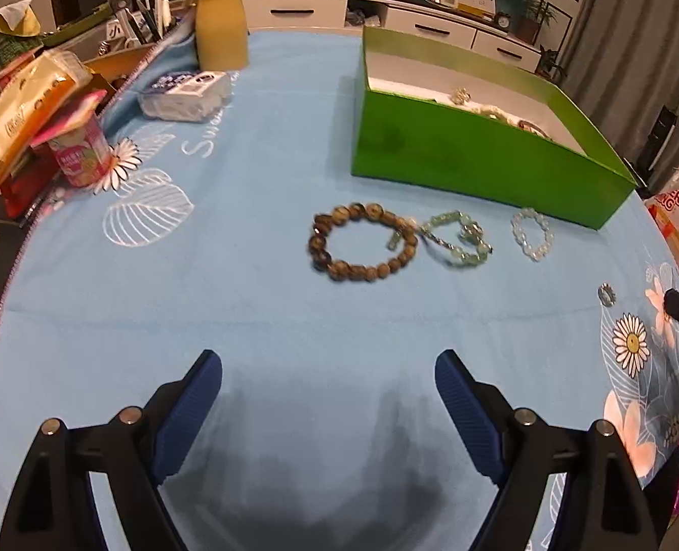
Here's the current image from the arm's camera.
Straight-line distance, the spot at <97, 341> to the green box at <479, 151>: 0.276 m.
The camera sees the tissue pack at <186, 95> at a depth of 0.225 m.
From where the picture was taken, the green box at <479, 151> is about 0.193 m away.
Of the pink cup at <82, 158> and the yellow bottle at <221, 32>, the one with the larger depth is the yellow bottle.
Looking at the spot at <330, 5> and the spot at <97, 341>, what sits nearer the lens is the spot at <97, 341>.
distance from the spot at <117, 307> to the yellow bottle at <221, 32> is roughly 0.337 m
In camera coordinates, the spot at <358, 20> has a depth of 1.361 m.
